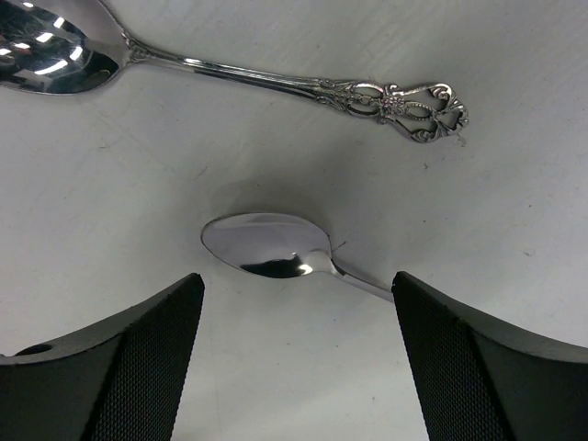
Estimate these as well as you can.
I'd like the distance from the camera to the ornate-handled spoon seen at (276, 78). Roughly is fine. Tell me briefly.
Around 5 in.
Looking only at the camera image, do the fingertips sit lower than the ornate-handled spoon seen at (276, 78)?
Yes.
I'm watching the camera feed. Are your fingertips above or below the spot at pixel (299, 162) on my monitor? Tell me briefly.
The fingertips appear below the spot at pixel (299, 162) in the image.
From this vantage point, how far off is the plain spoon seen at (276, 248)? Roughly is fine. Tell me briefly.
5 in.
